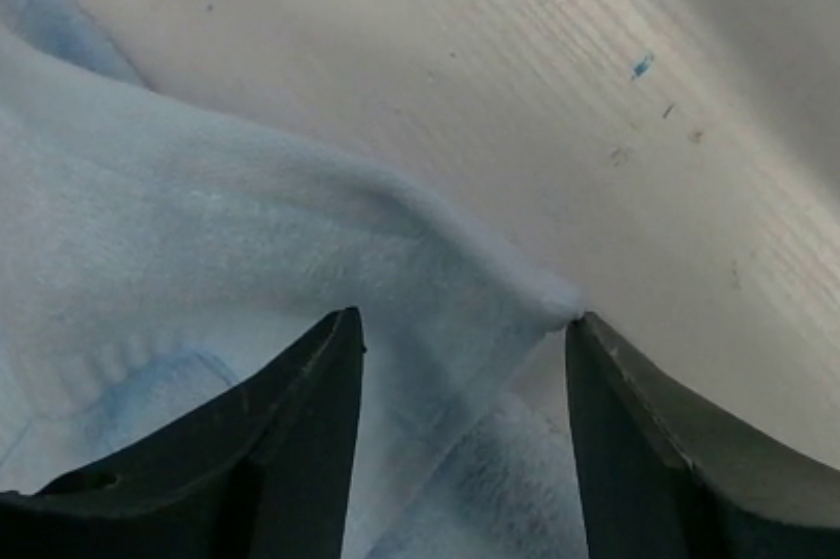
Which side would I find the light blue towel at (67,252) on relative to my fingers, left or right? Reply in plain English.
Should be left.

Find the distance between the light blue towel at (67,252) and the camera. I need it in centimeters. Reply in plain English.
16.1 centimetres or so.

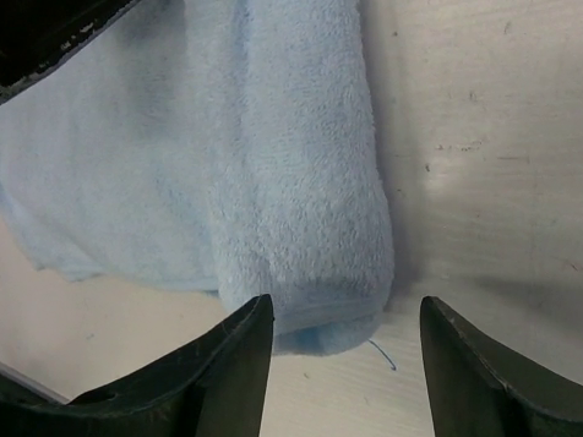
Which side would I find the blue towel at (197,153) on relative to my fingers, left or right? Reply in plain English.
Should be left.

Find the distance between the blue towel and the camera. I need it in centimeters. Reply in plain English.
18.0 centimetres or so.

